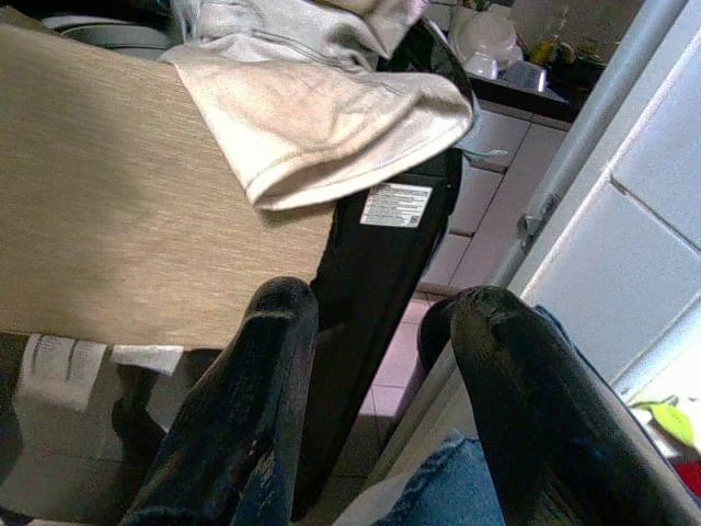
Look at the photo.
Prompt: In this picture, how far from the camera is the surface at column 585, row 156?
Response: 14 inches

Prompt: How far are the surface at column 487, row 413 and the surface at column 562, row 231 from each other?
Response: 13 inches

Prompt: Looking at this photo, is the surface at column 500, row 77 farther from the camera than the surface at column 487, row 413?
Response: yes

Prompt: Estimate the true distance between the surface at column 500, row 77 and the surface at column 103, row 306.
Response: 39 inches

Prompt: How far is it from the surface at column 550, row 249 over to the surface at column 585, row 156?
Response: 3 inches

Prompt: What's the camera depth reading for the surface at column 103, row 306?
Response: 16 inches

Prompt: What depth would a depth sensor at the camera report for the surface at column 562, row 231?
Response: 15 inches

Prompt: Estimate the camera's range to the surface at column 135, row 338.
Response: 17 inches

